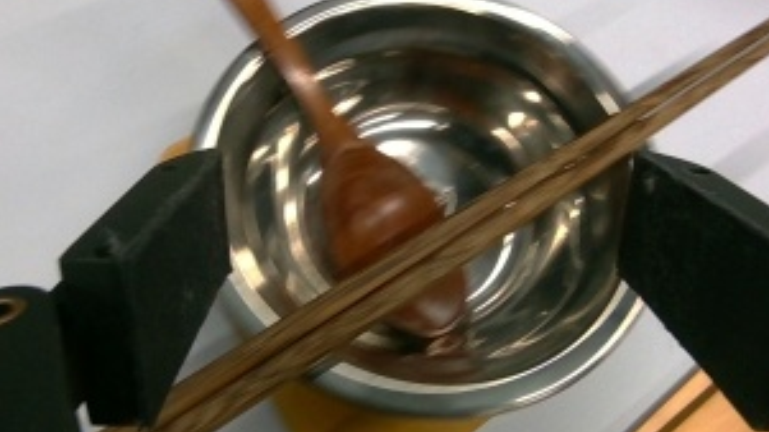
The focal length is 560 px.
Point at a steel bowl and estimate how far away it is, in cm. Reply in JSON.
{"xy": [461, 80], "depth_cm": 20.4}
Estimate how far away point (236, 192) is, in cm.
16.7
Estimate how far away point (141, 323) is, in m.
0.069
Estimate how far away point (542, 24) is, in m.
0.188
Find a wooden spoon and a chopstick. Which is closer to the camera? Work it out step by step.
Wooden spoon: at (381, 205), depth ≈ 17.6 cm
Chopstick: at (279, 354), depth ≈ 12.4 cm
Depths: 12.4 < 17.6
Answer: chopstick
